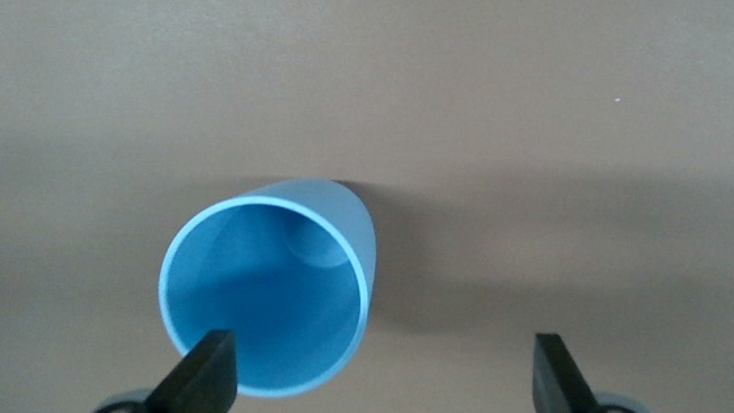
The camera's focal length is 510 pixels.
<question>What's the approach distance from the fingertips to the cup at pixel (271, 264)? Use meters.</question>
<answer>0.112 meters.</answer>
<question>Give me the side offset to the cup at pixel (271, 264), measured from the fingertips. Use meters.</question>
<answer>Left 0.070 meters.</answer>
